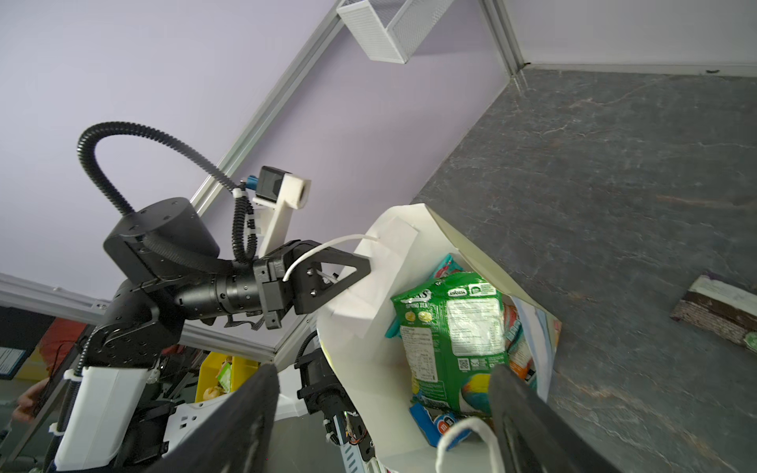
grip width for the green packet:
11.9 centimetres.
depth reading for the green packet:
30.9 centimetres.
